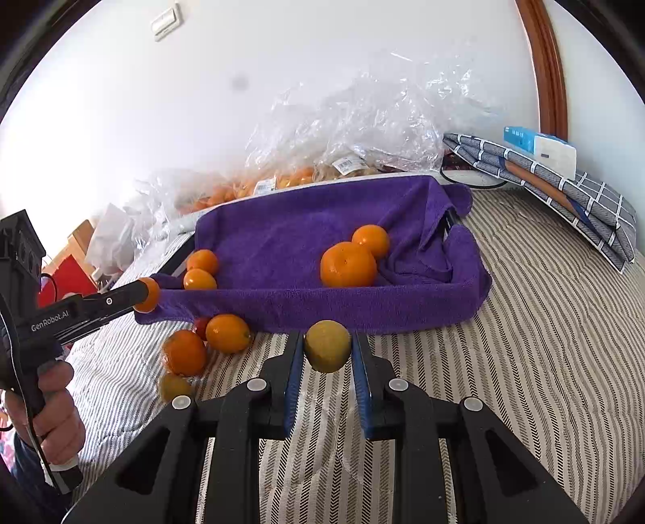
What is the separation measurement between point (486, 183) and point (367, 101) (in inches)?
9.42

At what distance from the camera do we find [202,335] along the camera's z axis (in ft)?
0.615

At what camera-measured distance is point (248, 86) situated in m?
0.380

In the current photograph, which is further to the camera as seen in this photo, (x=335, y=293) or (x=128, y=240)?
(x=128, y=240)

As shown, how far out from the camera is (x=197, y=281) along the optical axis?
22.9cm

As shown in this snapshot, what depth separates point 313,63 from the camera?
13.61 inches

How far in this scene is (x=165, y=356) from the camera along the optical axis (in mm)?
158

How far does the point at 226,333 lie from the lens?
0.170 meters

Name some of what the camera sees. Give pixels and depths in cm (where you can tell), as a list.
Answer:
- striped bed cover (544, 343)
- small box (555, 154)
- yellow-green lemon (327, 346): 10.7 cm
- small red fruit (200, 325): 19.0 cm

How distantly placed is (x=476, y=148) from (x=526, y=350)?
286 mm

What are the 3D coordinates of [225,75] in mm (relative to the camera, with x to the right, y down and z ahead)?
(-212, -411, 362)

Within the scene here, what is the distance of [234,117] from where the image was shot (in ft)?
1.394

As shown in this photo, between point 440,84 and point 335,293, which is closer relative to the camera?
point 335,293

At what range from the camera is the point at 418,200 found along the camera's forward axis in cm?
26.5

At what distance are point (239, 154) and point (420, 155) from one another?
378mm

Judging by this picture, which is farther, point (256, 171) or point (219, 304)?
point (256, 171)

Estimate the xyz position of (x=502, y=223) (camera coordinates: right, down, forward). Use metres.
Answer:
(0.204, -0.057, 0.231)

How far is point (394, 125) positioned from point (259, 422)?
1.336 ft
